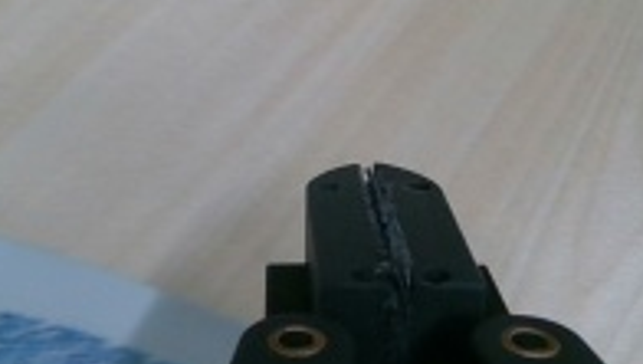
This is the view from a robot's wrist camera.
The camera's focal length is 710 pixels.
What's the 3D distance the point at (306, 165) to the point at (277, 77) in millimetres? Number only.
24

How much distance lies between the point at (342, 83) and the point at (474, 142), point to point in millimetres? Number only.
34

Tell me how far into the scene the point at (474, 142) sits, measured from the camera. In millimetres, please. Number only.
172

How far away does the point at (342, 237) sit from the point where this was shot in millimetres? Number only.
88

